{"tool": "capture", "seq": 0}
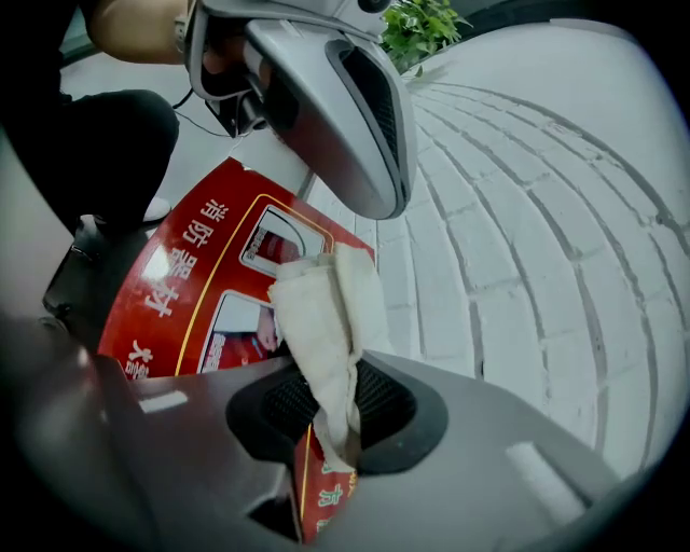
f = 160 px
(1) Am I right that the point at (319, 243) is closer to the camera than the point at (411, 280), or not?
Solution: yes
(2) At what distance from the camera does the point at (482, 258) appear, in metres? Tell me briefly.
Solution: Roughly 0.159 metres.
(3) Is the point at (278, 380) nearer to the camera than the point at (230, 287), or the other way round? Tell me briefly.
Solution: The point at (278, 380) is nearer the lens.
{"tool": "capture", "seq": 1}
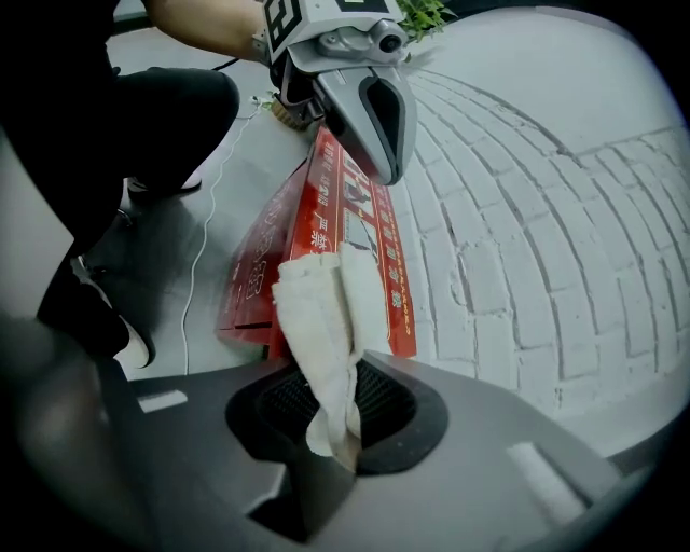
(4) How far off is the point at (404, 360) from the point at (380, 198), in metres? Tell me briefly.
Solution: I'd say 0.271 metres.
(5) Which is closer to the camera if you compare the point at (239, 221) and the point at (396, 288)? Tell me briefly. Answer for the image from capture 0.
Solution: It's the point at (239, 221).
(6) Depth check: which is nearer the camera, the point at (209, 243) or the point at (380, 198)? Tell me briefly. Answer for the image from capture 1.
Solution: The point at (380, 198) is in front.
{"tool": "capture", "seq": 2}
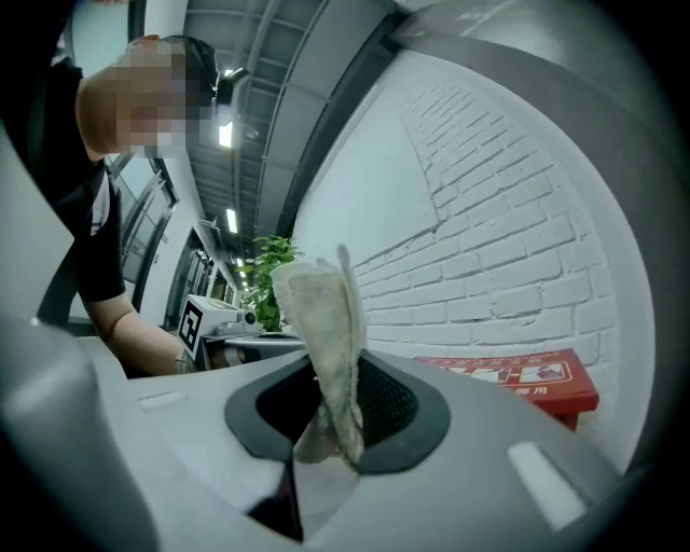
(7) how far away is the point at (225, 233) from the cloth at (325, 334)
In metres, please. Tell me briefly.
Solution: Roughly 5.707 metres in a straight line.
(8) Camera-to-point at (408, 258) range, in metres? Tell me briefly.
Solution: That's 0.585 metres.
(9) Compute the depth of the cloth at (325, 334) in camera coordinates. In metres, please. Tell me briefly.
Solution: That's 0.092 metres.
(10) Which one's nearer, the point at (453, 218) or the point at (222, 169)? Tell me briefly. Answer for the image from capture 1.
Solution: The point at (453, 218), by the look of it.
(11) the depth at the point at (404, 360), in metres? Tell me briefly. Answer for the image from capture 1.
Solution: Maybe 0.082 metres.
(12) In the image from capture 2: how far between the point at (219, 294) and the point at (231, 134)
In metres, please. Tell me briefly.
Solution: I get 4.755 metres.
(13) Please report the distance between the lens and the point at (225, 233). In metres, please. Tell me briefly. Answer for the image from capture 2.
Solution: It's about 4.353 metres away.
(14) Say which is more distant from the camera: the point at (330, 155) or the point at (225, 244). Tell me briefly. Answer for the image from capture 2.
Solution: Probably the point at (225, 244).
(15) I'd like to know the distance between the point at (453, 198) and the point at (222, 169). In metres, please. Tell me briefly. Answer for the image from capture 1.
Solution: 0.953 metres or so.
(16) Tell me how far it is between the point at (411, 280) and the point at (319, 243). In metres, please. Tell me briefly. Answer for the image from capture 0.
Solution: Straight line: 0.144 metres.
